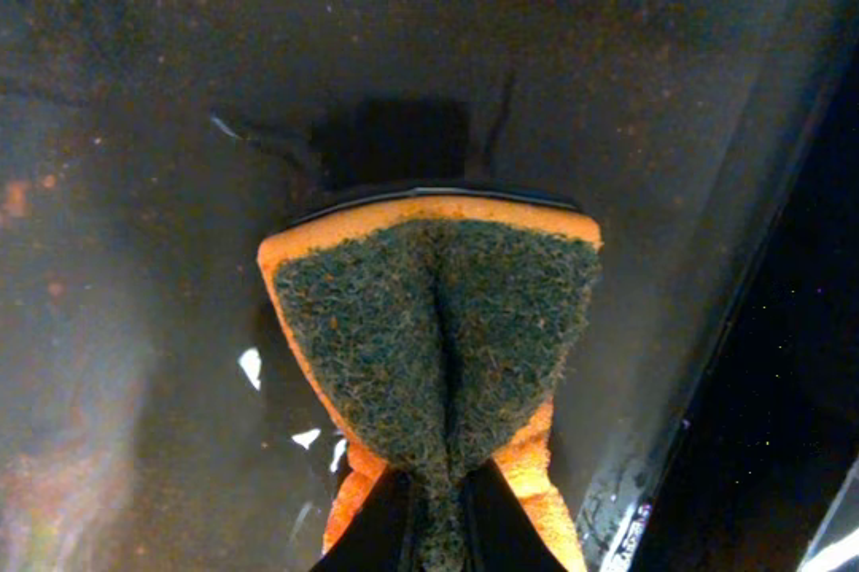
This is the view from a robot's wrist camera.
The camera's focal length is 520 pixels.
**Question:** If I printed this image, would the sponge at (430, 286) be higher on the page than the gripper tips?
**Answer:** Yes

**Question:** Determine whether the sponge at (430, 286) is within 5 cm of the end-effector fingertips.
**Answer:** Yes

